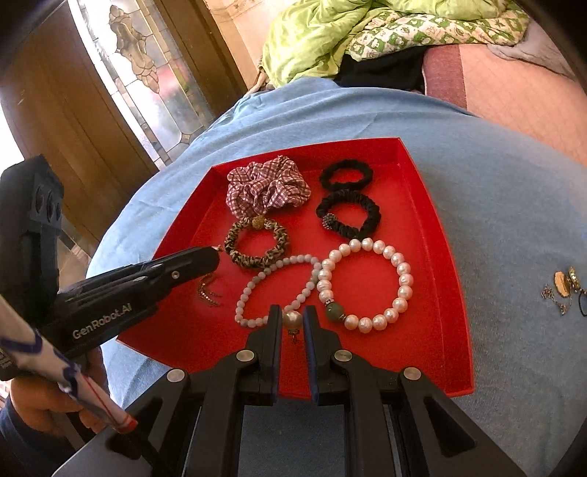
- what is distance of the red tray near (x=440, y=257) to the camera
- Approx. 4.8 in
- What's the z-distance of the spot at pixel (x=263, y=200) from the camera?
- Approx. 8.2 in
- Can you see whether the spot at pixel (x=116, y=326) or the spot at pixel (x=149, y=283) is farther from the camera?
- The spot at pixel (x=149, y=283)
